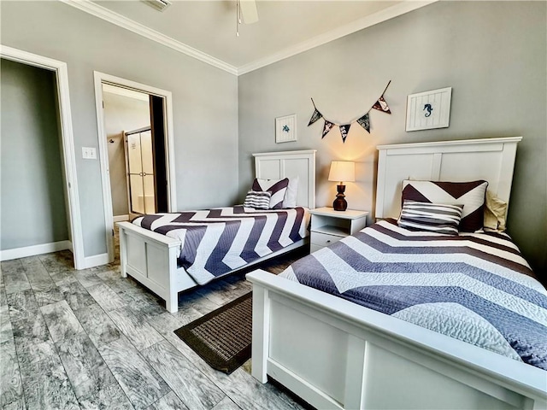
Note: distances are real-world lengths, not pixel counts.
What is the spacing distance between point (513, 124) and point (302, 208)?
80.4 inches

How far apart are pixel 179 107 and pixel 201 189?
116cm

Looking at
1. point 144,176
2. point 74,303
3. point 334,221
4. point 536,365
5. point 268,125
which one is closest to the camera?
point 536,365

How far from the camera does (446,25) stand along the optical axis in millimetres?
2176

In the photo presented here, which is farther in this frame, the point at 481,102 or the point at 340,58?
the point at 340,58

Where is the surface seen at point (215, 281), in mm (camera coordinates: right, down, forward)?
(-561, 745, 2344)

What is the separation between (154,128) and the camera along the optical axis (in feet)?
11.5

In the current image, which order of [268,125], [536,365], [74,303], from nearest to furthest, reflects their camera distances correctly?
[536,365]
[74,303]
[268,125]

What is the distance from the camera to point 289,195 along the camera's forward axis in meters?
3.14

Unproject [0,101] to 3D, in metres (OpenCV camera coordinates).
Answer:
(-3.06, -1.16, 2.70)

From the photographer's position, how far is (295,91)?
3270 millimetres

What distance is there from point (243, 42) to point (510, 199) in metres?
3.29

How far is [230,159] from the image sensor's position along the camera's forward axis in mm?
3963

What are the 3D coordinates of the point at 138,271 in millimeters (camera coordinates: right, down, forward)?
(-1218, 596, 2166)

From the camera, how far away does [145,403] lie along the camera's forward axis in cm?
109

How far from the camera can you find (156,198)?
3676 mm

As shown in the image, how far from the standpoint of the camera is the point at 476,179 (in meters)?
2.07

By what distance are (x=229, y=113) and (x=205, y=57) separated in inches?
31.8

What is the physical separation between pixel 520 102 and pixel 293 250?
2.51 meters

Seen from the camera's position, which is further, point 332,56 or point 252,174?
point 252,174

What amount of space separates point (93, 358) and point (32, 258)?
2.40 metres

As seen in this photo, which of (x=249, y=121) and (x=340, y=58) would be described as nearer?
(x=340, y=58)

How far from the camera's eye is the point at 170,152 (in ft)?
10.5
